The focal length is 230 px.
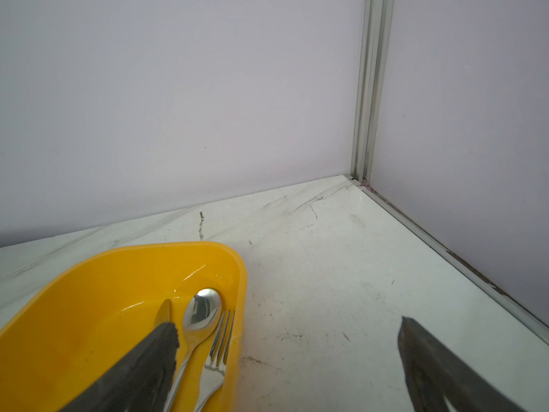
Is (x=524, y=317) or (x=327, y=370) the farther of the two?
(x=524, y=317)

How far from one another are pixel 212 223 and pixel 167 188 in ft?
0.38

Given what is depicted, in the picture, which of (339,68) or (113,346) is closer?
(113,346)

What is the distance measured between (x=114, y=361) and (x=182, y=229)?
0.17m

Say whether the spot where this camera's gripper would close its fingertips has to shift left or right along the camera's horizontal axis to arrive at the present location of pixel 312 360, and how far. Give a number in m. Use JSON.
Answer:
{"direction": "right", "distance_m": 0.028}

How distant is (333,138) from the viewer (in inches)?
17.87

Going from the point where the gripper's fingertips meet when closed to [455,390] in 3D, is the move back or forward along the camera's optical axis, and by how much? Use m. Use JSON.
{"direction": "back", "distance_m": 0.033}

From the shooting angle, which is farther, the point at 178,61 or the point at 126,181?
the point at 126,181

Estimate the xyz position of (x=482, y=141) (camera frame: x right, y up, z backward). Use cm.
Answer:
(24.4, 7.1, -25.8)

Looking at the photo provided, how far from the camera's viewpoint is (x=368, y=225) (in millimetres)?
326

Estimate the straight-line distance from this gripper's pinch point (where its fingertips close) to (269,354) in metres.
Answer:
0.12

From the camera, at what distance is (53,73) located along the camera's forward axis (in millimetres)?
303

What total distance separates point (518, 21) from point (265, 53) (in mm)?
296

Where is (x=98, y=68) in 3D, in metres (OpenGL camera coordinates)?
(-0.234, 0.172, -0.313)

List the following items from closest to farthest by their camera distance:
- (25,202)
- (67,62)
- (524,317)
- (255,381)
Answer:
(255,381) → (524,317) → (67,62) → (25,202)

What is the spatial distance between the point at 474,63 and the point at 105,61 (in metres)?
0.46

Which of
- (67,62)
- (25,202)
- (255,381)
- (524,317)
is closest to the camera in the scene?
(255,381)

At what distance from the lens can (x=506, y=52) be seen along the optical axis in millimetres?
222

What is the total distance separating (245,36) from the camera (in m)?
0.34

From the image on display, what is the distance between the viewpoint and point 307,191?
0.41 meters

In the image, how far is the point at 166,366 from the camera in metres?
0.09

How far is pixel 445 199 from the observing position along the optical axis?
12.50 inches

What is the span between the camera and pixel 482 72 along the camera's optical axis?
0.806 ft

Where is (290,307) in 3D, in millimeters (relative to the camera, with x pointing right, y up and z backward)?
(16, -94, -232)

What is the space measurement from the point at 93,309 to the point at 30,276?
15.8cm

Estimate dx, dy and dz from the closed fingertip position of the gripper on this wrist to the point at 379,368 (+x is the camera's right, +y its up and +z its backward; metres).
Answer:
(0.080, -0.072, -0.086)

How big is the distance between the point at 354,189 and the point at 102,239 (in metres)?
0.40
